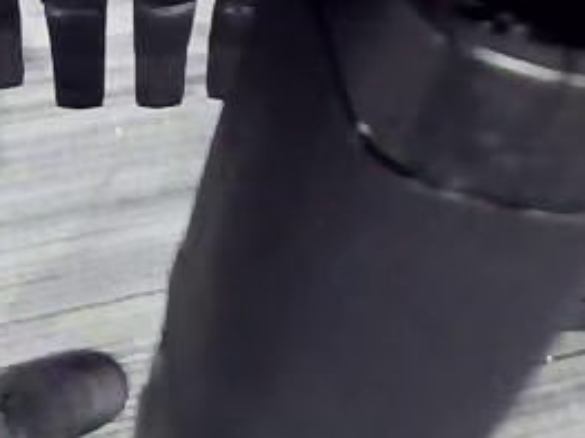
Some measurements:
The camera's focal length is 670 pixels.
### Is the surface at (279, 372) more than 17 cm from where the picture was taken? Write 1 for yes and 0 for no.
0

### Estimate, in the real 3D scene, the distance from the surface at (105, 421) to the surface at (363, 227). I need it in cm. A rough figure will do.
That's roughly 57 cm.

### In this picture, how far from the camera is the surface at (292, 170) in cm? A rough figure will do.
7 cm or so.

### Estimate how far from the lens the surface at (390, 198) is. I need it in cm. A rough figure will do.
Roughly 6 cm.

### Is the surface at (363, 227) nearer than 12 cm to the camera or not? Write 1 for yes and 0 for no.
1

